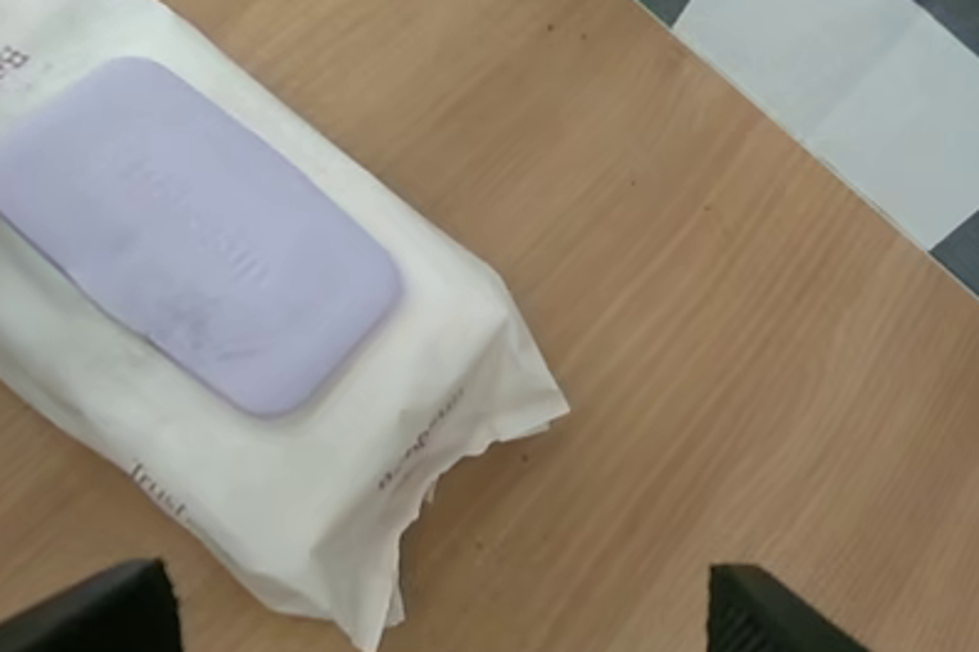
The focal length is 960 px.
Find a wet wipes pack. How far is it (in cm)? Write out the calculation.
Position in the image: (142, 241)
Edges: (43, 411), (292, 112)
Span in the image = sqrt((292 - 43)**2 + (411 - 112)**2) = 389 px
Real span ~ 11.6 cm
Depth = focal length * real span / span in the image = 960 * 11.6 / 389 = 28.6 cm
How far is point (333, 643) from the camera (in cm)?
31.2
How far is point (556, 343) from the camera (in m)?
0.371
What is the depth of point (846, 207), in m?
0.436
